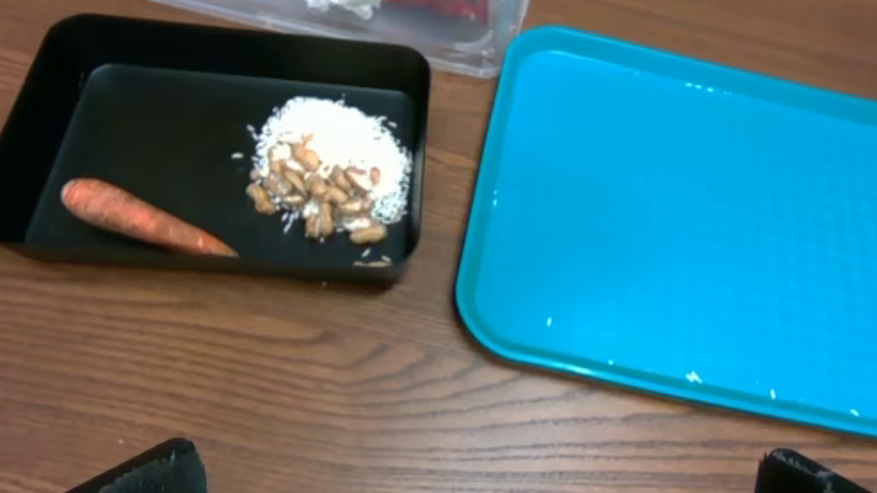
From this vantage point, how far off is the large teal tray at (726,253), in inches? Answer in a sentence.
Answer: The large teal tray at (726,253) lies at roughly 17.5 in from the camera.
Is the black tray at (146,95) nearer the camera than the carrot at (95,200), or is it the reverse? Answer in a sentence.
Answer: Looking at the black tray at (146,95) and the carrot at (95,200), the camera sits closer to the carrot.
